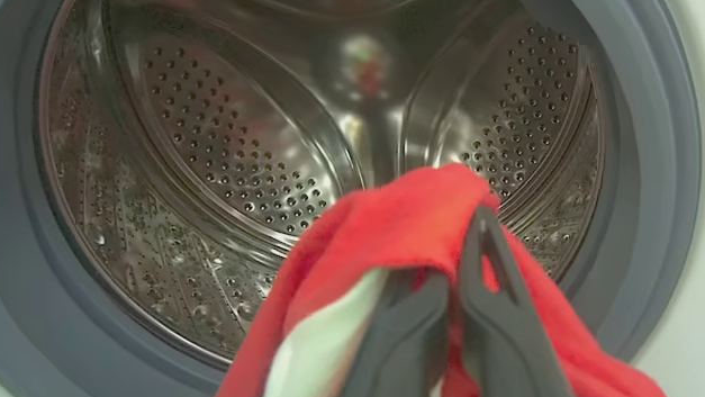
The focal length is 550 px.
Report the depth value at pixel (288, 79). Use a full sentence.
The distance from the camera to pixel (288, 79) is 59.6 cm.

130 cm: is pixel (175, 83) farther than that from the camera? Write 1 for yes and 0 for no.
0

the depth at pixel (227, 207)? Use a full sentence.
The estimated depth of pixel (227, 207) from the camera is 66.9 cm.

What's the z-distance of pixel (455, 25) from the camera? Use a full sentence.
Pixel (455, 25) is at a depth of 53.8 cm.

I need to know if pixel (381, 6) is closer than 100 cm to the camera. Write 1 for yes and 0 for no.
1

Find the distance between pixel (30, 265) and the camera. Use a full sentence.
The z-distance from the camera to pixel (30, 265) is 30.2 cm.

